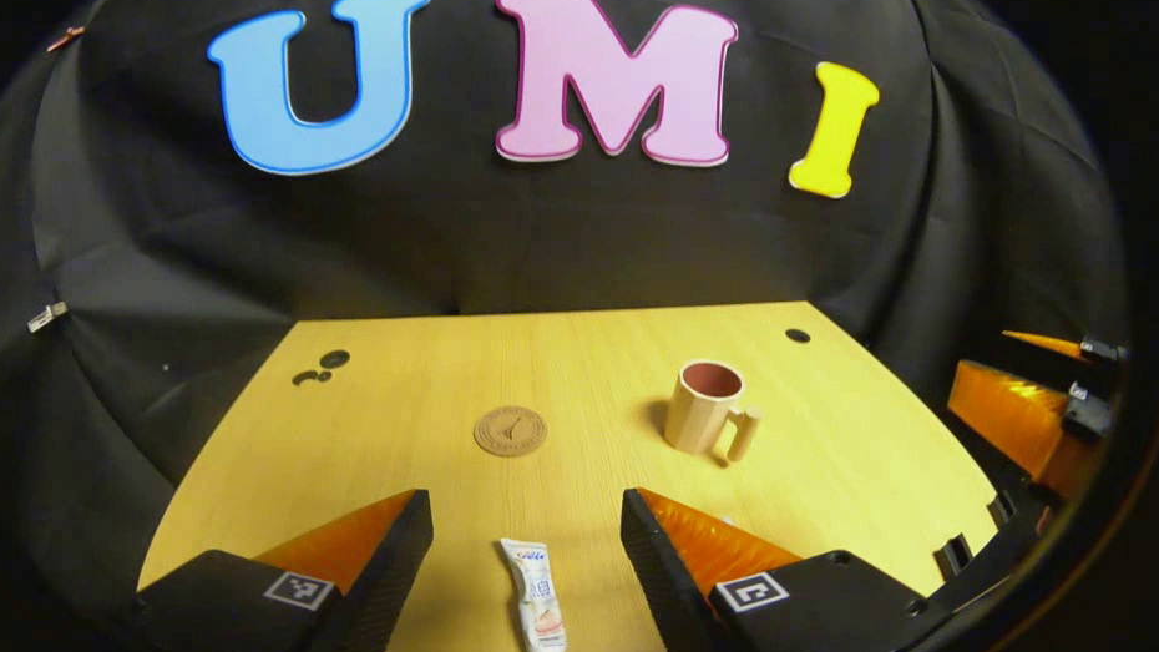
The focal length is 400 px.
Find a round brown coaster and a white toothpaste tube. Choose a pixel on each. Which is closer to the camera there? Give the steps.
Round brown coaster: at (509, 430), depth ≈ 48.6 cm
White toothpaste tube: at (536, 600), depth ≈ 26.3 cm
Depths: 26.3 < 48.6
Closer to the camera: white toothpaste tube
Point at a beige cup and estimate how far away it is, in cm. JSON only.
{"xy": [705, 407], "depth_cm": 39.5}
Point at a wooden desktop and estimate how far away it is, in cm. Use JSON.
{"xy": [430, 410], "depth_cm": 51.4}
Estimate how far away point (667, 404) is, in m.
0.527
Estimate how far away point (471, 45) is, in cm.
39.7
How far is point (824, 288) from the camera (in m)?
0.722
